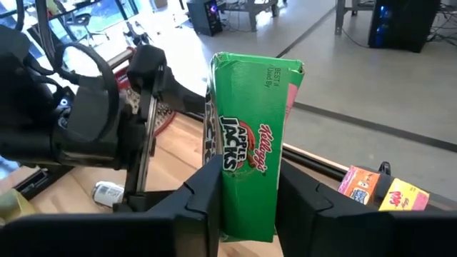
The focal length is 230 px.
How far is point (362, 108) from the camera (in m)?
1.801
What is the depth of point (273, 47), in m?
2.854
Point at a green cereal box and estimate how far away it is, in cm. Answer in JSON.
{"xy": [254, 82], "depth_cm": 8.3}
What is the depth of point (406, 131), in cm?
155.2
